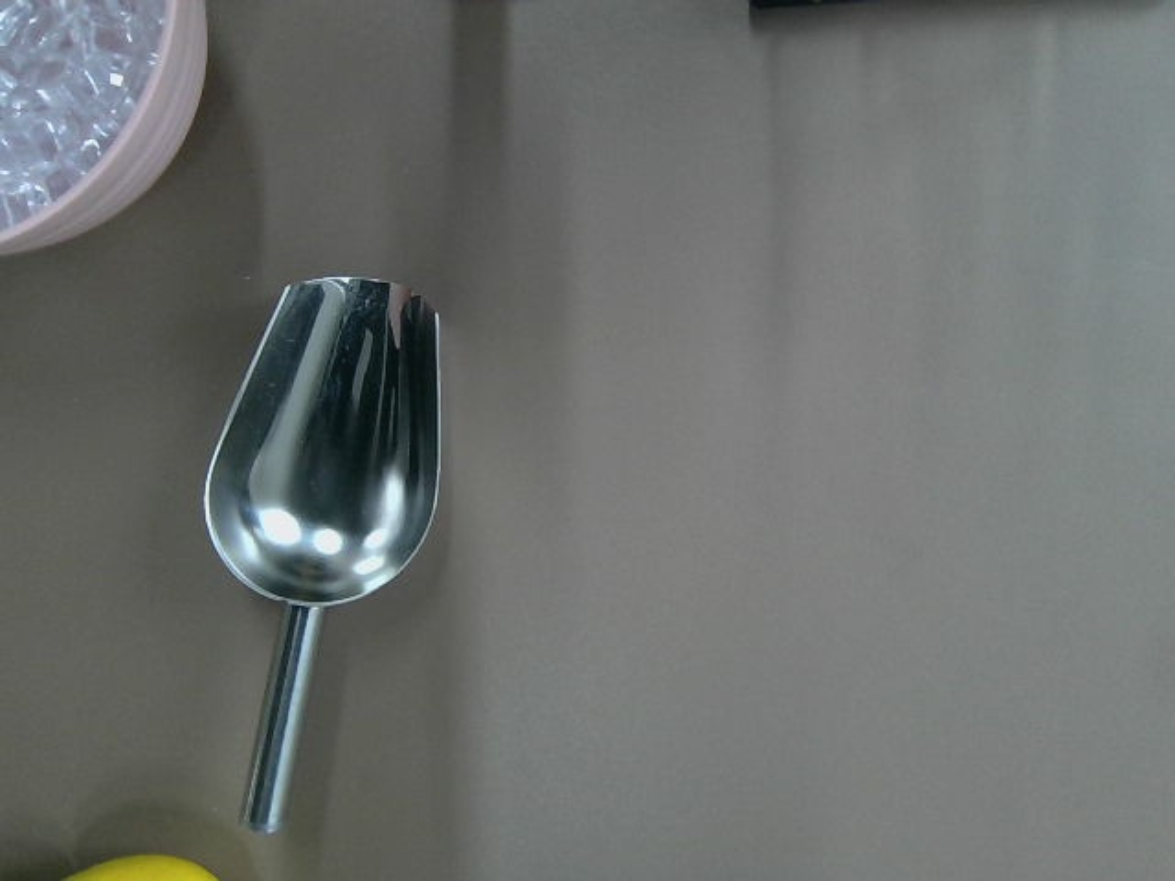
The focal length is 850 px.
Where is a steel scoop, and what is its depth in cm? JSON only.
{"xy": [331, 457], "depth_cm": 36.8}
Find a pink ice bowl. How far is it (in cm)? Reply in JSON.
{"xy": [92, 112], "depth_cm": 34.6}
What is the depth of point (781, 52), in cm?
39.4
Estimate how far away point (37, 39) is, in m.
0.35
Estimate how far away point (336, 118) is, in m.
0.39
